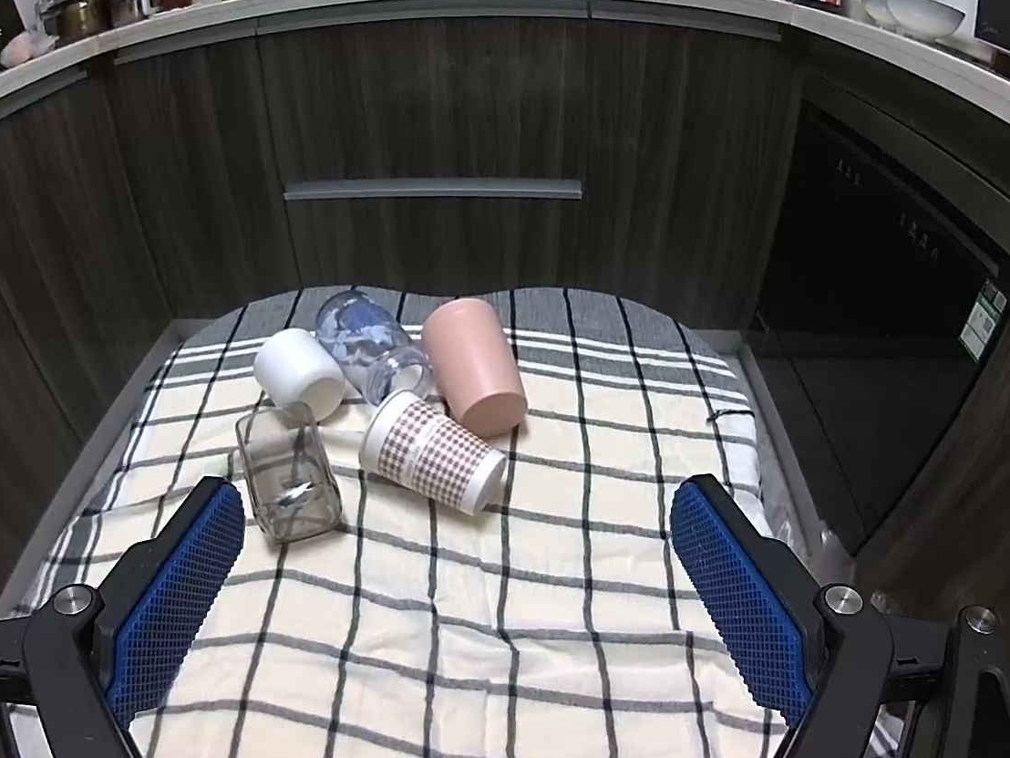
If the camera were centred on the pink cup near (466, 343) and should pan to centre the white cup near (293, 368), which pan direction would be an error, left or right?
Right.

After rotating the image 180 degrees, is the white cup near (293, 368) on the left or right of the pink cup near (466, 343)?
Right.

